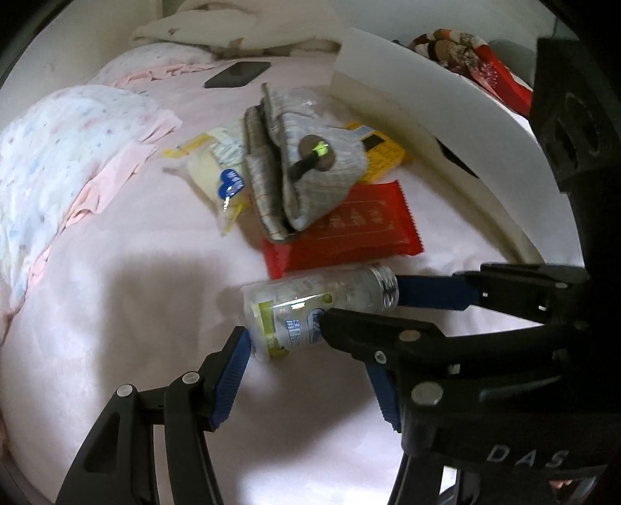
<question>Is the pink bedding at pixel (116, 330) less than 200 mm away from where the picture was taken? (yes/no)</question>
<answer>yes</answer>
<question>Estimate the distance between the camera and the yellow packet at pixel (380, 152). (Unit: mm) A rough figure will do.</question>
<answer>approximately 196 mm</answer>
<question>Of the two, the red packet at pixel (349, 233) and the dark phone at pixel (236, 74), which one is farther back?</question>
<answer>the dark phone</answer>
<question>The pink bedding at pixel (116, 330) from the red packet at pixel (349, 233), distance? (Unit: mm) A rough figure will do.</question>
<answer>approximately 173 mm</answer>
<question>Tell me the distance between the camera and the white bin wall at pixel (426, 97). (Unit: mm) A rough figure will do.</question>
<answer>approximately 151 mm</answer>
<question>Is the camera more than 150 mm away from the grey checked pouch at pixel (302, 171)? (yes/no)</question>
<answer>no</answer>
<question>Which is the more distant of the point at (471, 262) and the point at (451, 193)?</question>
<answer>the point at (451, 193)</answer>
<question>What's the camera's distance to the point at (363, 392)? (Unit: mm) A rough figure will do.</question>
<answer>approximately 117 mm</answer>
